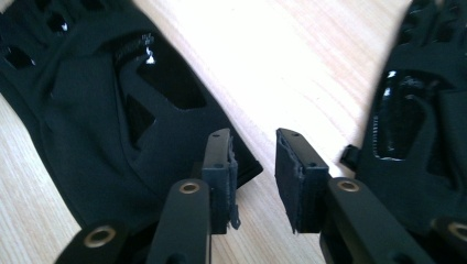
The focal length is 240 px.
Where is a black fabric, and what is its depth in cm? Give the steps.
Position in the image: (120, 112)
Opposite edges: (35, 147), (183, 61)
Apparent size = sqrt((183 - 35)^2 + (147 - 61)^2) = 171 px
Actual size ≈ 9.5 cm
Depth = focal length * actual size / apparent size = 240 * 9.5 / 171 = 13.3 cm
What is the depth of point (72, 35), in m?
0.144
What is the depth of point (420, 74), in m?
0.161
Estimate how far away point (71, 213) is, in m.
0.126
